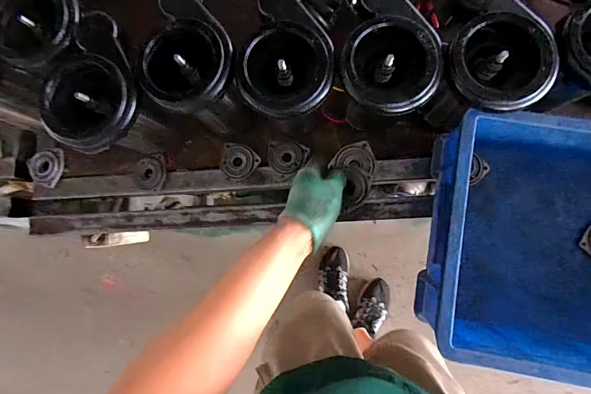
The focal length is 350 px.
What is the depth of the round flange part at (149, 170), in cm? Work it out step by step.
Opposite edges: (150, 155), (150, 191)
Real span ≈ 6.1 cm
Span in pixels = 191 − 155 = 36 px
Depth = focal length × real span ÷ span in pixels = 350 × 6.1 ÷ 36 = 59.3 cm
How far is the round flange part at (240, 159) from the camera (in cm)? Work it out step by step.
Opposite edges: (219, 162), (260, 162)
Real span ≈ 6.9 cm
Span in pixels = 260 − 219 = 41 px
Depth = focal length × real span ÷ span in pixels = 350 × 6.9 ÷ 41 = 58.9 cm
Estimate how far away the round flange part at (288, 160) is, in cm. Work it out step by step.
Opposite edges: (267, 157), (309, 157)
Real span ≈ 6.9 cm
Span in pixels = 309 − 267 = 42 px
Depth = focal length × real span ÷ span in pixels = 350 × 6.9 ÷ 42 = 57.5 cm
